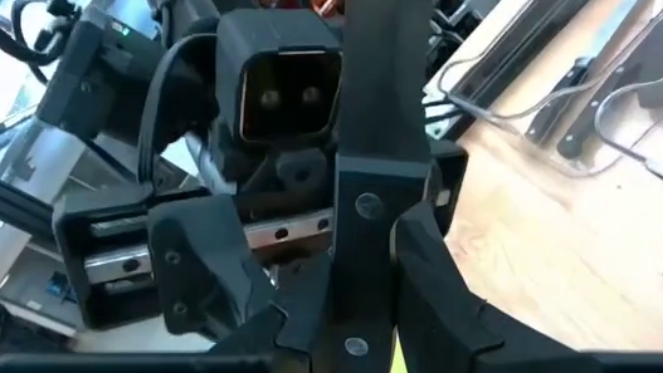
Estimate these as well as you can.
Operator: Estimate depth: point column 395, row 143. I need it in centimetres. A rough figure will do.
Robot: 9 cm
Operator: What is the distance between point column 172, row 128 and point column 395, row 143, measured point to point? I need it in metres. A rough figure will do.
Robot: 0.15 m
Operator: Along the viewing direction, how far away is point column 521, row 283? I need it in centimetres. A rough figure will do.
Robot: 35 cm
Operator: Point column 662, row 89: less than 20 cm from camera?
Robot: nope
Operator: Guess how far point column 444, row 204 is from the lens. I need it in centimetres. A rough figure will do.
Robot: 20 cm
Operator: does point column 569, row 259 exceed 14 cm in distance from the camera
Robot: yep
